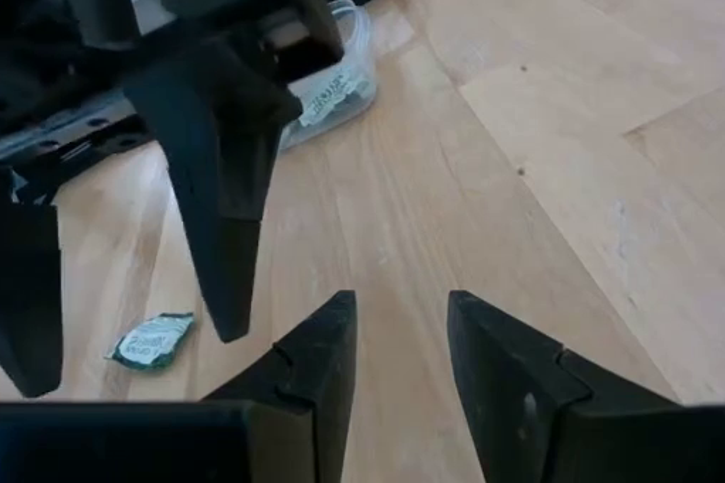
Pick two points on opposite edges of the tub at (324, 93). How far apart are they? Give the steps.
Physical span ≈ 9.2 cm
Opposite edges: (308, 139), (368, 17)
Apparent span = sqrt((368 - 308)^2 + (139 - 17)^2) = 136 px
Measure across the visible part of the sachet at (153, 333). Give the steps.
Physical span ≈ 3.5 cm
Opposite edges: (134, 368), (166, 313)
Apparent span = sqrt((166 - 134)^2 + (368 - 313)^2) = 64 px
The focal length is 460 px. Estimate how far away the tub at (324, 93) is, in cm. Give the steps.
Distance from the camera = focal length * physical span / apparent span = 460 * 9.2 / 136 = 31.1 cm
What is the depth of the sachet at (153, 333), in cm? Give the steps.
Distance from the camera = focal length * physical span / apparent span = 460 * 3.5 / 64 = 25.2 cm
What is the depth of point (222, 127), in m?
0.131
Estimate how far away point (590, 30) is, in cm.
26.7
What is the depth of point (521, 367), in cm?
6.8
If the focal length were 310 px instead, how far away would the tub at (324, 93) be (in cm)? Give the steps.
Distance from the camera = focal length * physical span / apparent span = 310 * 9.2 / 136 = 21.0 cm
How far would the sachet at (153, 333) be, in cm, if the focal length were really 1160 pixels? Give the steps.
Distance from the camera = focal length * physical span / apparent span = 1160 * 3.5 / 64 = 63.4 cm
